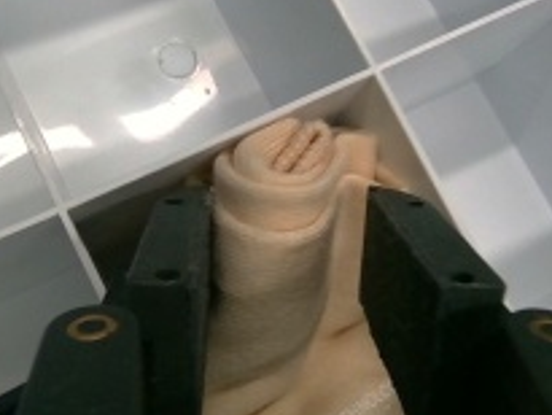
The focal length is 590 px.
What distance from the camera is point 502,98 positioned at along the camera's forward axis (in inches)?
6.76

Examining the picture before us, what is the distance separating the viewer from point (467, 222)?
168mm

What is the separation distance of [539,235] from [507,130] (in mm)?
32

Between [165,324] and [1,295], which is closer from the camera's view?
[165,324]

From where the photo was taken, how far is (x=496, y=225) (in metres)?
0.169

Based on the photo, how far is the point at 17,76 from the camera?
14.8 centimetres

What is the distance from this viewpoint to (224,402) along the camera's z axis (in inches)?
4.24

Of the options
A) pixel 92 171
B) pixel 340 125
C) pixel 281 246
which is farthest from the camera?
pixel 92 171

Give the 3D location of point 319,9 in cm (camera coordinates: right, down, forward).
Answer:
(0.8, -4.0, 11.7)

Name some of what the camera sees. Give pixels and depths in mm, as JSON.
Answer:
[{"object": "rolled beige cloth", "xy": [284, 284], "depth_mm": 98}, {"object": "white divided tray", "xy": [65, 52], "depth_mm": 153}]

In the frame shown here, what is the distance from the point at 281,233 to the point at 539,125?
0.338 feet

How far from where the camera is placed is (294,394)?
11.4 cm

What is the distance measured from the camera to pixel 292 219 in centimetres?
9.5

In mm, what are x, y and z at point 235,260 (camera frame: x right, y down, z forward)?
(-7, 8, 93)

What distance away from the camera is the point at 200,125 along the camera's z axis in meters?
0.156

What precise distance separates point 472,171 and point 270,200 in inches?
3.82

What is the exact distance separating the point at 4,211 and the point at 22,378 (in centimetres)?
4.1

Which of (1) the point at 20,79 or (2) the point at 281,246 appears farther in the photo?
(1) the point at 20,79
